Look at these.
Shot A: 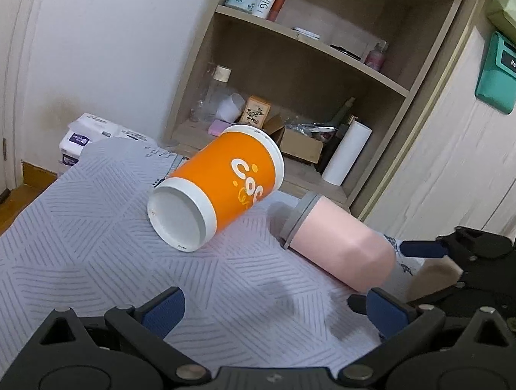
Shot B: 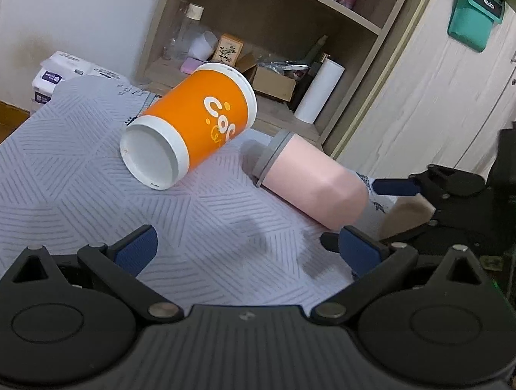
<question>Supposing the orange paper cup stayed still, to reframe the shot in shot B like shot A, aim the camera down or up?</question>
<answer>Up</answer>
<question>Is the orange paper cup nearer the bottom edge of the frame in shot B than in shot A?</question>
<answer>No</answer>
